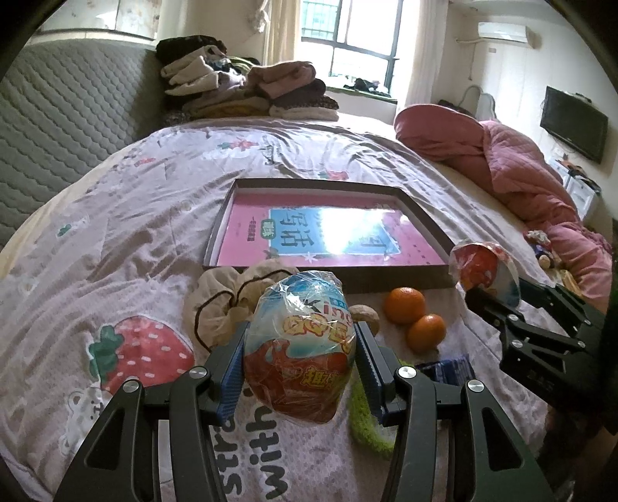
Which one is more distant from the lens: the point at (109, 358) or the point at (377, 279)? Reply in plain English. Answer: Farther: the point at (377, 279)
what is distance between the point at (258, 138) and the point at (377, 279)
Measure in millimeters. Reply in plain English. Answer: Around 602 mm, point to point.
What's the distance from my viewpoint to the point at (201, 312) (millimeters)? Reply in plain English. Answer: It's about 149 mm away.
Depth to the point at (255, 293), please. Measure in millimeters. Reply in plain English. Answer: Maybe 178 mm.
